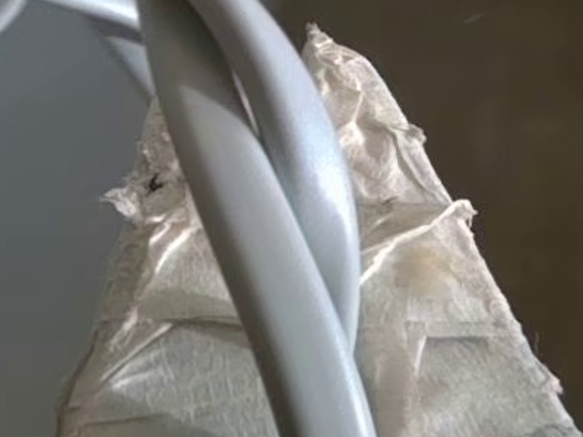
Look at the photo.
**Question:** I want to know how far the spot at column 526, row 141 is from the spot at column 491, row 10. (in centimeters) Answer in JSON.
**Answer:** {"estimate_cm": 17.7}

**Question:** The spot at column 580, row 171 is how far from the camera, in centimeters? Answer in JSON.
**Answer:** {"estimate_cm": 121.1}

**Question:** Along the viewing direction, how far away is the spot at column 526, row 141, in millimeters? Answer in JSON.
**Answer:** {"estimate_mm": 1226}

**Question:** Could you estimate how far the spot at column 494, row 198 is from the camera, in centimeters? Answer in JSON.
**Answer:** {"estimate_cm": 122.5}

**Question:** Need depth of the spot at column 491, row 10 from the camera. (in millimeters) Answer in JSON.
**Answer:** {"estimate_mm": 1244}

